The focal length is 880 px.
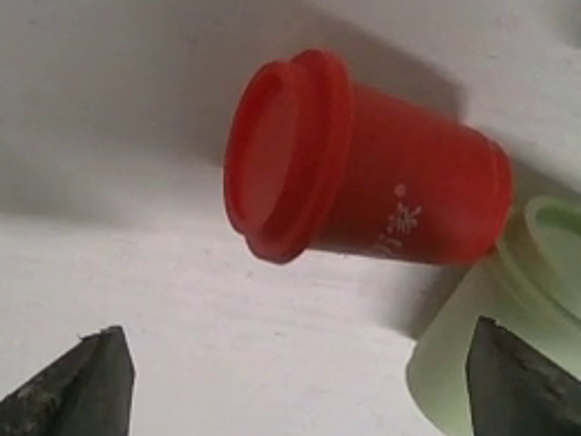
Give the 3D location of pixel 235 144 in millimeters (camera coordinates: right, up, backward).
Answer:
(-10, 13, -158)

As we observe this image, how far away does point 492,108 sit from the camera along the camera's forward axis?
167 millimetres

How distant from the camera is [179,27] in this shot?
15.6cm

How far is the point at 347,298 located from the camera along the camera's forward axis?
0.184m

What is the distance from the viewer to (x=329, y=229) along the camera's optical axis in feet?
0.458

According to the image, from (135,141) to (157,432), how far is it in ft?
0.232

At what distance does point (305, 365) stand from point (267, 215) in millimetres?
59

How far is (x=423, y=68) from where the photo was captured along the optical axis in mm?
162

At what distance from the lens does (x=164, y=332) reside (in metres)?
0.185

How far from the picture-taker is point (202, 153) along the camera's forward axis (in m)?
0.167

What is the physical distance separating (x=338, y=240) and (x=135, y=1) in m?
0.056

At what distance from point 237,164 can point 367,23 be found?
3.4cm

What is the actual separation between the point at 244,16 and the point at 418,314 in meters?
0.073

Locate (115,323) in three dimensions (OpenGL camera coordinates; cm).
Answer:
(-3.7, -2.2, -18.3)

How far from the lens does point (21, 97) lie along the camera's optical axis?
0.523 ft

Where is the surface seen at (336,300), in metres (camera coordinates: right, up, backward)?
(0.009, -0.017, -0.184)

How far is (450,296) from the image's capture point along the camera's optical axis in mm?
185
